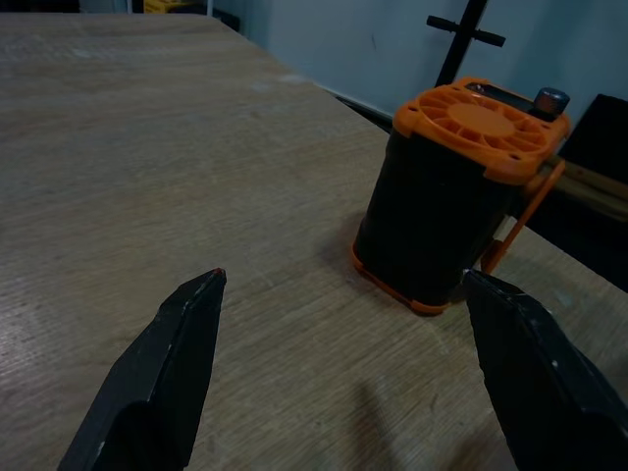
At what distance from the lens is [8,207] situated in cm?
18.5

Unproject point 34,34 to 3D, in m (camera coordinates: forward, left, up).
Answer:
(0.338, 0.245, 0.177)

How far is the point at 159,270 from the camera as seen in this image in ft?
0.569

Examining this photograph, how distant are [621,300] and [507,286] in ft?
0.588

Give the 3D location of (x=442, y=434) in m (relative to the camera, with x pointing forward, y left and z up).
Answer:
(0.141, -0.047, -0.072)

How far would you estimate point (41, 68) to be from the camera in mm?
296

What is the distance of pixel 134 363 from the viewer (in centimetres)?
6.9

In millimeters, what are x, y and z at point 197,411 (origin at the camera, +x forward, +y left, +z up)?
(82, 25, -37)

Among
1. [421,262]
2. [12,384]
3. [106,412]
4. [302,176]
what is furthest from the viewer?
[302,176]

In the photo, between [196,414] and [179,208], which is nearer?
[196,414]

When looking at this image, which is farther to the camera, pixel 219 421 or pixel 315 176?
pixel 315 176

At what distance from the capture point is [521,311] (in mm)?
80

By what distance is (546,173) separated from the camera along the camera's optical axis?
15.7cm

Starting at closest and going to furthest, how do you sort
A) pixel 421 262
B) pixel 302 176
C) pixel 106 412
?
pixel 106 412
pixel 421 262
pixel 302 176

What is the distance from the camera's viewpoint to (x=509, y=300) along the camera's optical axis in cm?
8.4

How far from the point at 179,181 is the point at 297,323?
11.4 cm

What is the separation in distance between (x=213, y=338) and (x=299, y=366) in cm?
6.6

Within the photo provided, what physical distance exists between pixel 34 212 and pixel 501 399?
0.208 m

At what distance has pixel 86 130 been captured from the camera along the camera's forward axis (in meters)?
0.245

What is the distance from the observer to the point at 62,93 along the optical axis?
273mm

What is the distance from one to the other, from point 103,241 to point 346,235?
121 millimetres

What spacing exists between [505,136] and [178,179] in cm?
17.0

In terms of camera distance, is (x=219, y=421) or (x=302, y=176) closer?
(x=219, y=421)
